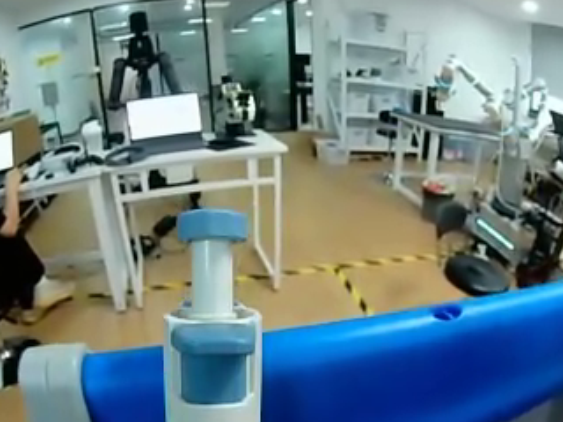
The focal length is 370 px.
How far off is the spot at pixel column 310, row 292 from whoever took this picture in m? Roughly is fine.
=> 1.9 metres
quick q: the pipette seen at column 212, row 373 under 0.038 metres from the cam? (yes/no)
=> no
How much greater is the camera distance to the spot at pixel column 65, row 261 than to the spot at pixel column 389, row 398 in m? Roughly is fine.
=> 1.9 metres
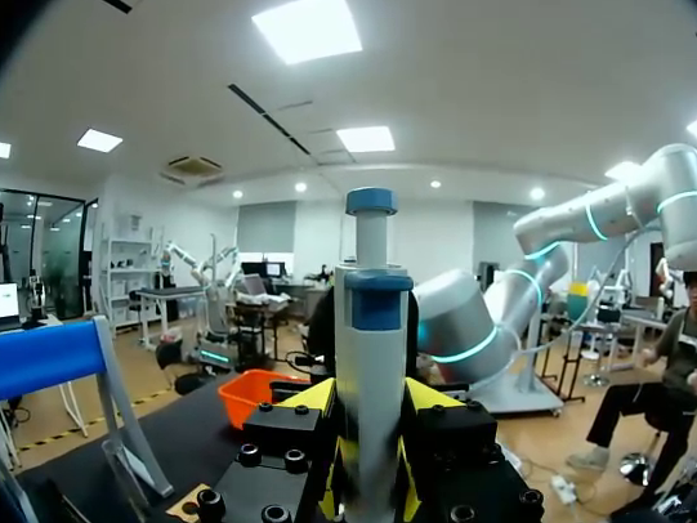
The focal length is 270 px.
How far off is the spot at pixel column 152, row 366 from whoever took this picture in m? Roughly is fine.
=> 2.2 metres
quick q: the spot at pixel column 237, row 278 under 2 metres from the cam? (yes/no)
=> no
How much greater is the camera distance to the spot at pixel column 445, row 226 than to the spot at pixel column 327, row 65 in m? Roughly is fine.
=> 3.3 metres
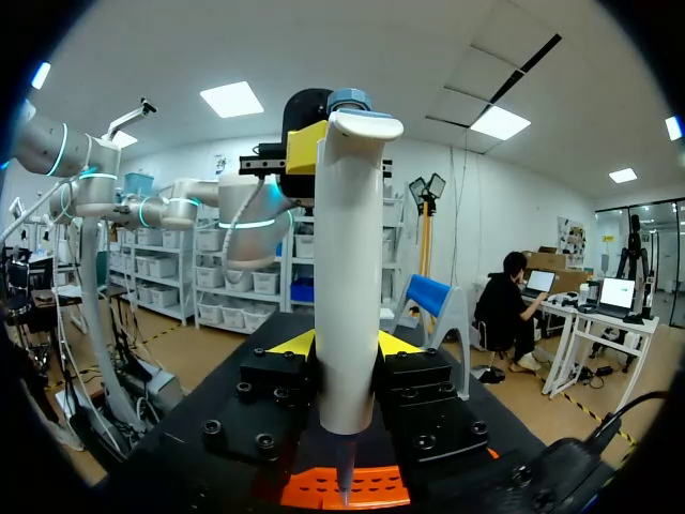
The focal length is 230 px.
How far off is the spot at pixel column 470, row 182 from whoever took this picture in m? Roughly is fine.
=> 2.8 metres
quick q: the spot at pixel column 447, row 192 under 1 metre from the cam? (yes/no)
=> no
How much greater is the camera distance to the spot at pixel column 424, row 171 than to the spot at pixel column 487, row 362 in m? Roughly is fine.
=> 1.0 metres
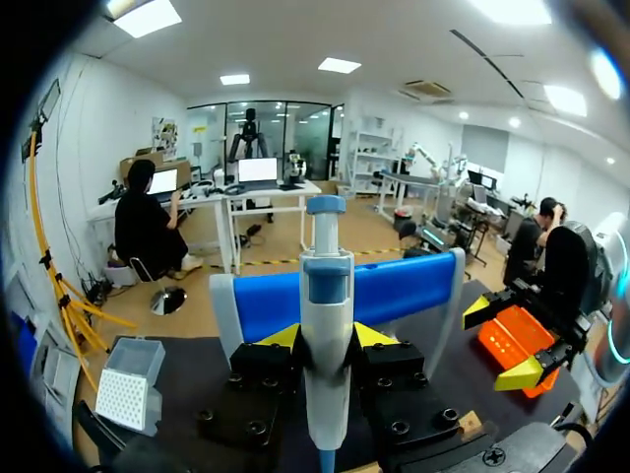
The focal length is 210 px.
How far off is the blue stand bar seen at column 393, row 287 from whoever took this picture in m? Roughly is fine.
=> 0.2 metres
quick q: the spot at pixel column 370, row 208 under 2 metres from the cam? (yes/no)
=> no
